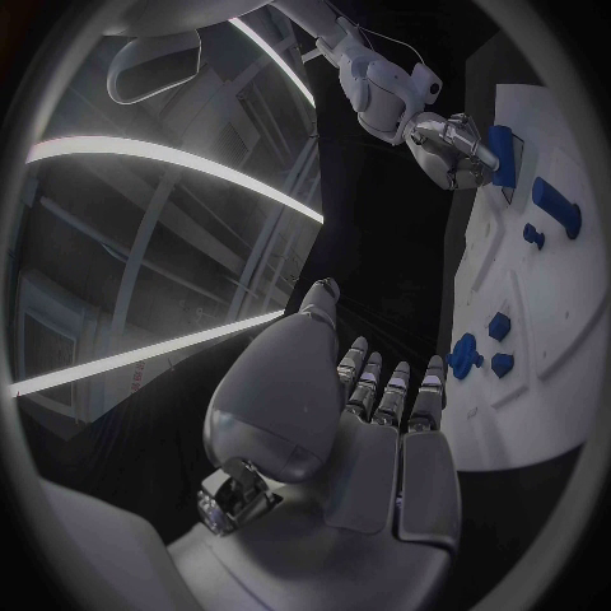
What's the range from the camera to pixel (187, 245)? Tell me briefly. The photo places pixel (187, 245) at a depth of 188 centimeters.
distance from camera to pixel (201, 253)? Tell me briefly. The depth at pixel (201, 253) is 206 centimeters.
Pixel (185, 321) is less than 290 centimeters from camera, true? Answer yes or no. Yes
Give me the difference in range between pixel (171, 302) and pixel (171, 196), the first being farther. Use a full sentence. Pixel (171, 302) sits deeper in the scene than pixel (171, 196), by 42 centimeters.
